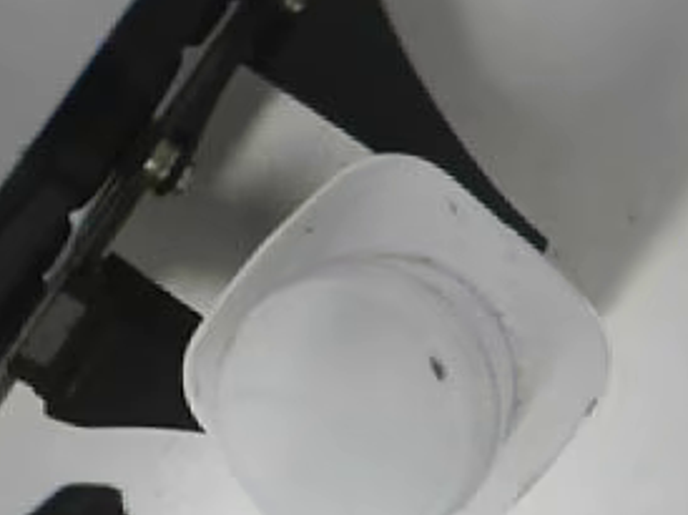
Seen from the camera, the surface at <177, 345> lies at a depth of 215mm.
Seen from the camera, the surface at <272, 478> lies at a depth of 162mm.
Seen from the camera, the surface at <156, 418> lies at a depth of 217mm.
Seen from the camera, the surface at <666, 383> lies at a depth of 273mm.
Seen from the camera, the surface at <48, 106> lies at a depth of 135mm.
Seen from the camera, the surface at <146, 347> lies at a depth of 210mm.
